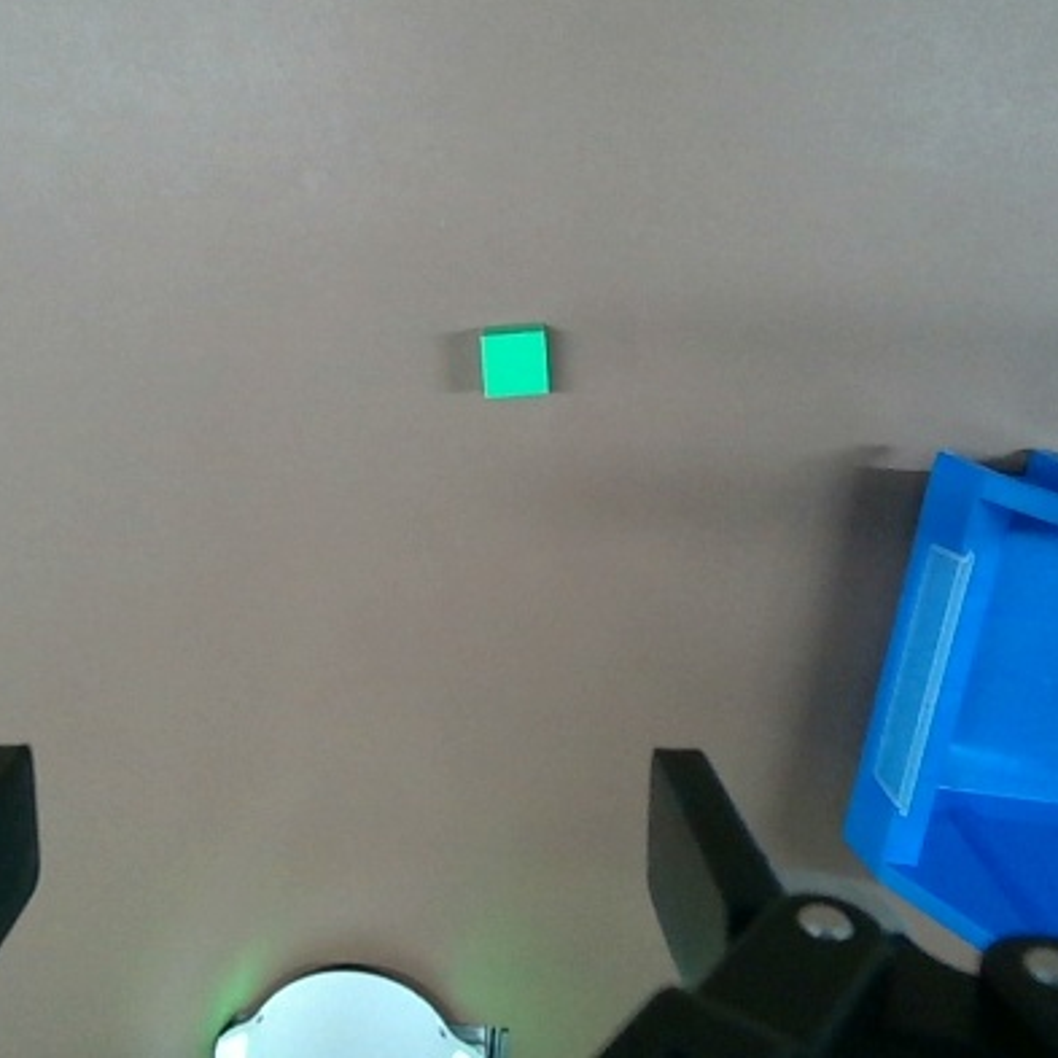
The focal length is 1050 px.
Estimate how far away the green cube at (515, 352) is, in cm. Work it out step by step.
True span: about 3.9 cm
Endpoints: (515, 327), (515, 397)
Apparent span = 397 - 327 = 70 px
Depth = focal length * true span / apparent span = 1050 * 3.9 / 70 = 58.5 cm
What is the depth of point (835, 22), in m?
0.554
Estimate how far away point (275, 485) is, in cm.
63.3
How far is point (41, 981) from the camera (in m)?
0.726
